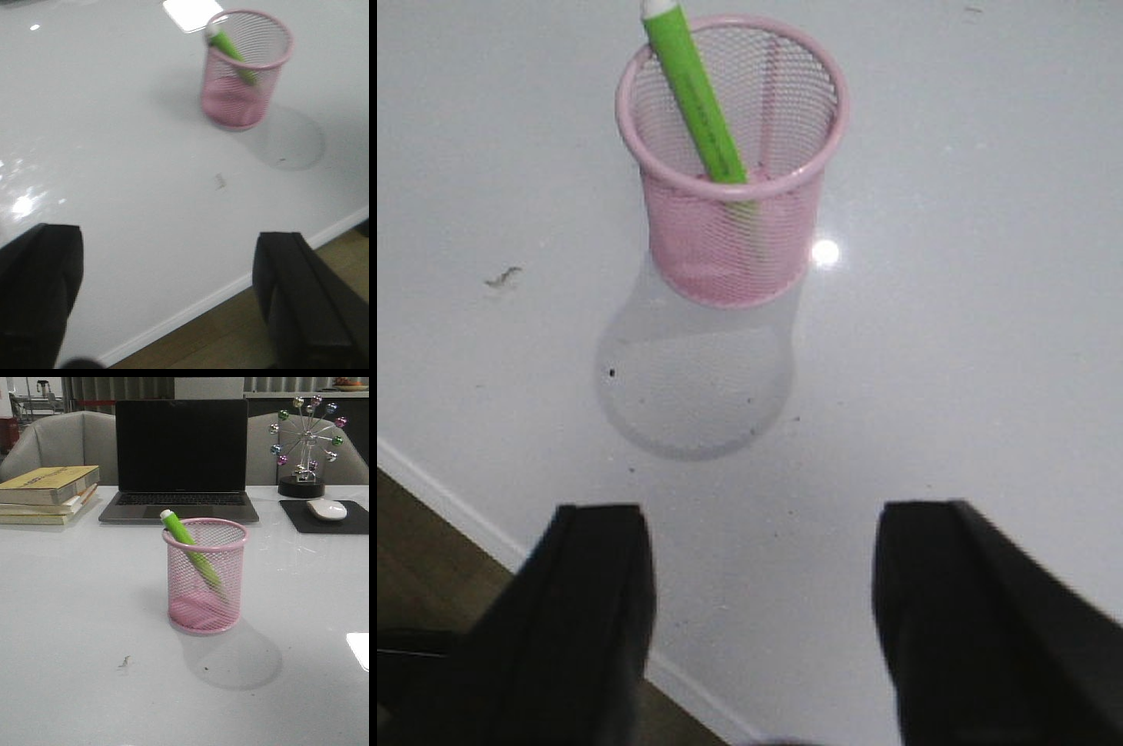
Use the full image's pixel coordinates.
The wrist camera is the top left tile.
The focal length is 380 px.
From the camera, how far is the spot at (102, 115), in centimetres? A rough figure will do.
43
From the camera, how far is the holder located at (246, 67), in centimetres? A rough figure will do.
35
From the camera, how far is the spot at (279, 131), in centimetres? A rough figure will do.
43
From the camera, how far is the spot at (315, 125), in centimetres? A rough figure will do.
44
